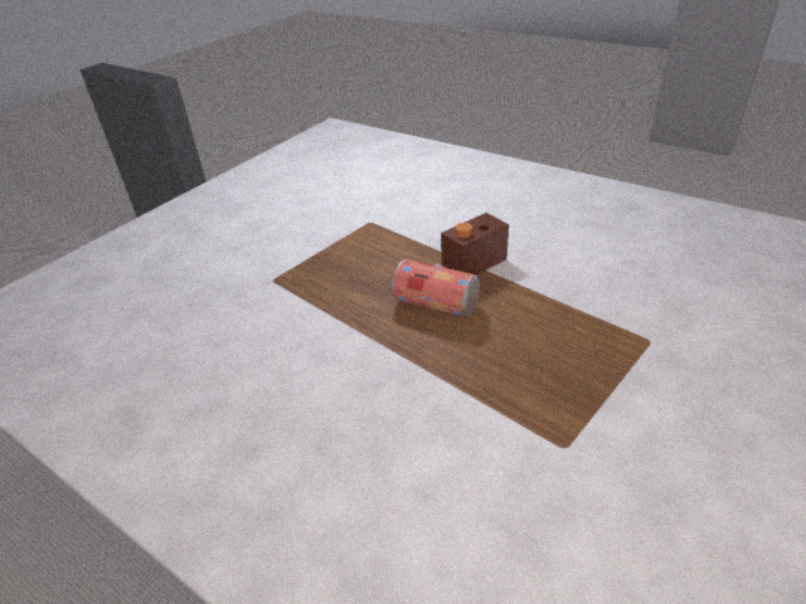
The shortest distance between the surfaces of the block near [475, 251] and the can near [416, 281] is 1.5 inches.
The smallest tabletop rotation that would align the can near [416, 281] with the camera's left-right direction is 26 deg.
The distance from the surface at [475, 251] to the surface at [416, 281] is 5.1 inches.
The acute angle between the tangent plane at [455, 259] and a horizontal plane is 90 deg.
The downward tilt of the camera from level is 38 deg.
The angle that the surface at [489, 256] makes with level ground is 90 deg.
